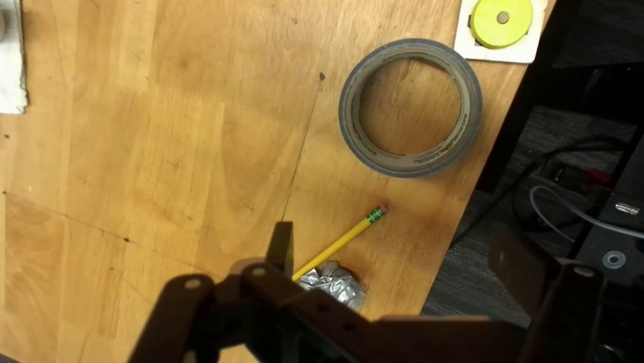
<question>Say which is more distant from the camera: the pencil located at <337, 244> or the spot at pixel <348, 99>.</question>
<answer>the pencil located at <337, 244></answer>
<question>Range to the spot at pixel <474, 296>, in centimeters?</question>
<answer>approx. 127.0 cm</answer>
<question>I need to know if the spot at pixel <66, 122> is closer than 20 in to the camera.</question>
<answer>yep</answer>
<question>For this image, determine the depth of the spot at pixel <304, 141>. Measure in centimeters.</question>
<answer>approx. 31.0 cm</answer>
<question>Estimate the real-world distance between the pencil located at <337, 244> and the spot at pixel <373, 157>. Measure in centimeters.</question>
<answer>approx. 9.0 cm</answer>
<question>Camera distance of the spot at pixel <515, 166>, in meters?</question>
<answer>approx. 1.127 m</answer>
